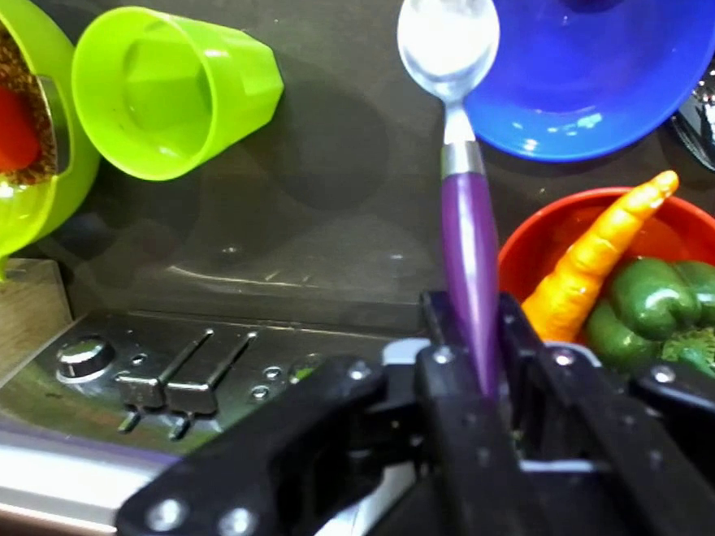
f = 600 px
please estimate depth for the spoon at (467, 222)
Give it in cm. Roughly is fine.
around 17 centimetres
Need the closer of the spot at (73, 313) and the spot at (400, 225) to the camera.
the spot at (400, 225)
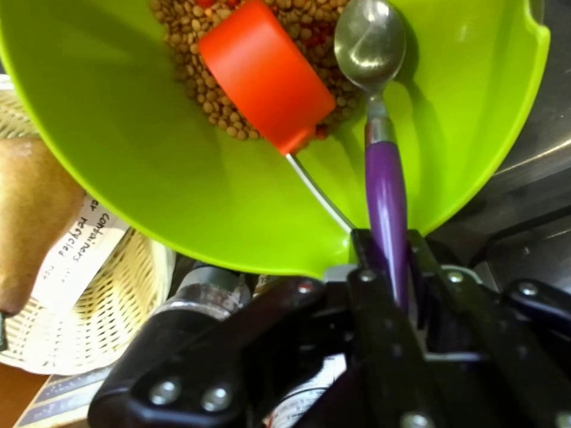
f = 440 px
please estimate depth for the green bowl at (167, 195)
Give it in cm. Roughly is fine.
around 21 centimetres
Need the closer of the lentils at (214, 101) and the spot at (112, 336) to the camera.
the lentils at (214, 101)
